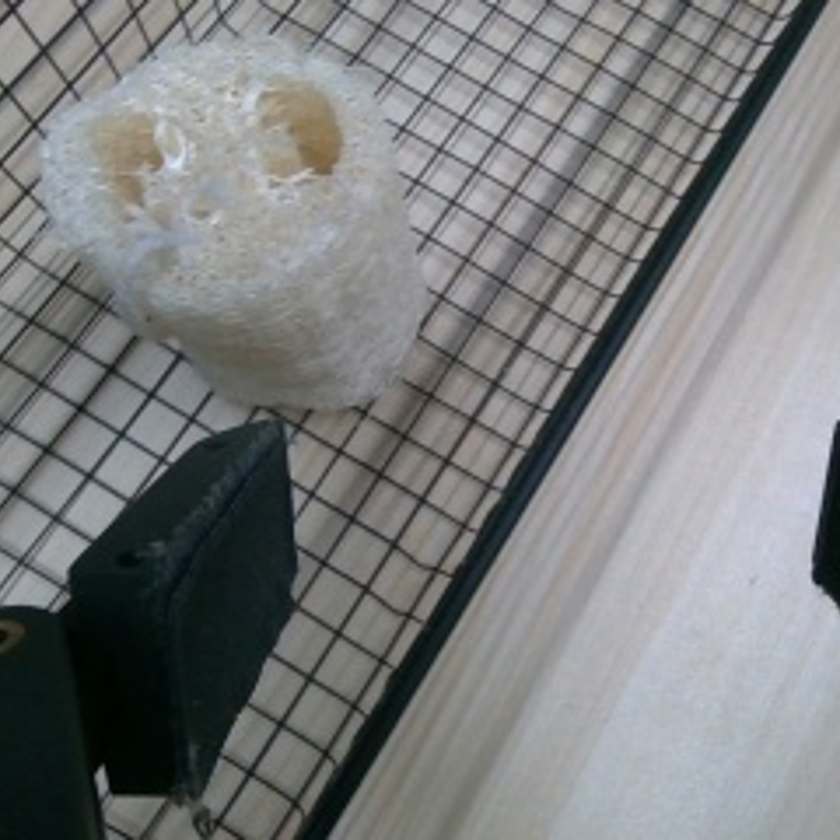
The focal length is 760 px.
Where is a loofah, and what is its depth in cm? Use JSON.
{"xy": [218, 169], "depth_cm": 13.3}
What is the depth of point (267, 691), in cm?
19.0
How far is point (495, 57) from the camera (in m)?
0.239
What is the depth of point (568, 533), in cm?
20.6
